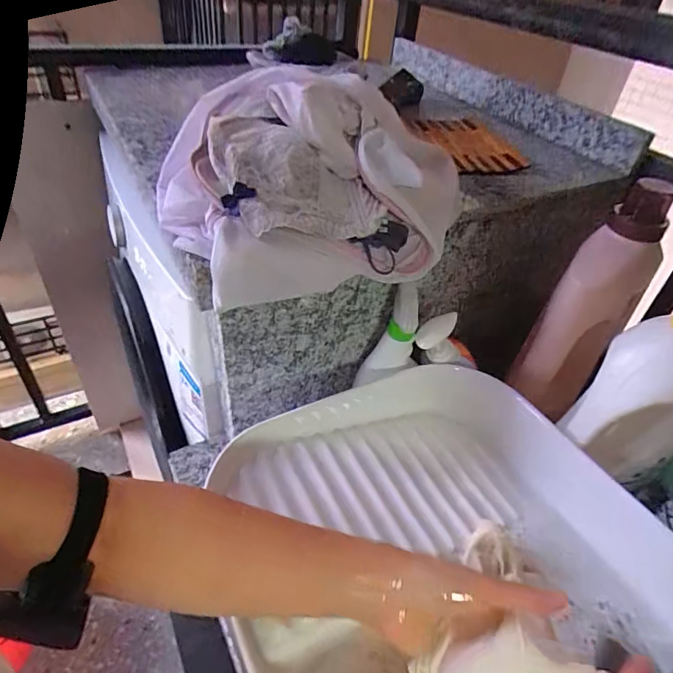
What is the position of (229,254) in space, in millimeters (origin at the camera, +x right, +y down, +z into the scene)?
(-97, -75, 428)

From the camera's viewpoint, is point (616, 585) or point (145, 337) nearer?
point (616, 585)

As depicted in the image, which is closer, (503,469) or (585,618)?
(585,618)

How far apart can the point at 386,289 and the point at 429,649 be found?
362 mm

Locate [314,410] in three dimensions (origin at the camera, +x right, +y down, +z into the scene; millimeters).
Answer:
(-25, 85, 542)

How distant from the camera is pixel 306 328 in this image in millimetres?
543

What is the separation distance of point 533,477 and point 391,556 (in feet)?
0.807

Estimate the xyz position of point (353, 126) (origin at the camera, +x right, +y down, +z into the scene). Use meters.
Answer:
(0.018, -0.221, 0.496)

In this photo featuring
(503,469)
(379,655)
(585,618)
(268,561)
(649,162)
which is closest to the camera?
(268,561)

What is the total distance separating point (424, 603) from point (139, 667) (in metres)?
1.186

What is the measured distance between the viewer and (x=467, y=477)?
0.530 meters

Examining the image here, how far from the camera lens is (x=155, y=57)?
37.00 inches

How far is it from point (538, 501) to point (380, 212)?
358mm

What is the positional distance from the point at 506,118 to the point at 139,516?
83.4cm

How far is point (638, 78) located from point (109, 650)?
2.500 meters

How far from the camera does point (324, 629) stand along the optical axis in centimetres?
37.4

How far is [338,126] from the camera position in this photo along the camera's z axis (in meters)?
0.495

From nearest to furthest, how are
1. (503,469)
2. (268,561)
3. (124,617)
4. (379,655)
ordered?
(268,561)
(379,655)
(503,469)
(124,617)

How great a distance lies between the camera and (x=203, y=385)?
1.997 feet

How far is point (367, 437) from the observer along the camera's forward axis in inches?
20.96

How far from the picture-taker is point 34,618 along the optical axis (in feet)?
1.078

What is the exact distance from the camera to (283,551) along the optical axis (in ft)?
1.111

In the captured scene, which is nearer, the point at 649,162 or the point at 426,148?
the point at 426,148
